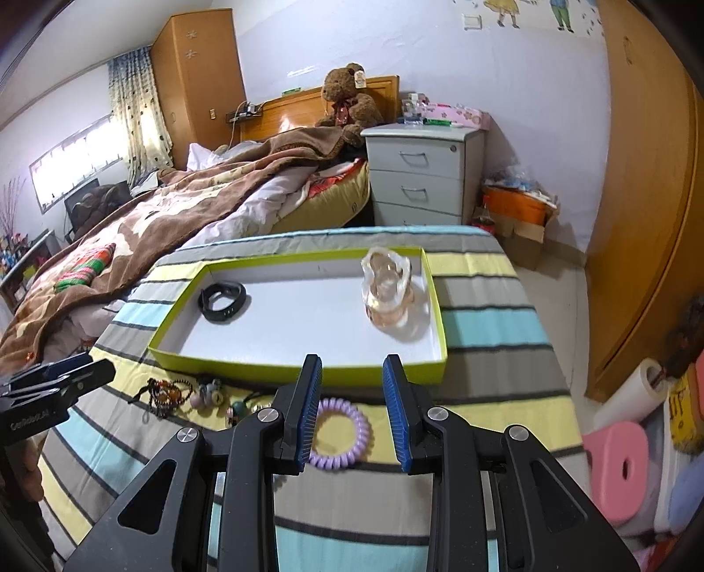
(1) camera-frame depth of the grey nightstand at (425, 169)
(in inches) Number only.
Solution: 34.4
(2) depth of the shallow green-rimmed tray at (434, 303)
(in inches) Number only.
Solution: 8.9
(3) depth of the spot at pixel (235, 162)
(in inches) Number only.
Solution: 48.2
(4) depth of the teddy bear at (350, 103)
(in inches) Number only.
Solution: 39.4
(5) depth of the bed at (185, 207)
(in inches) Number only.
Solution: 35.4
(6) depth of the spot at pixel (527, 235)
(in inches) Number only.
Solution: 36.4
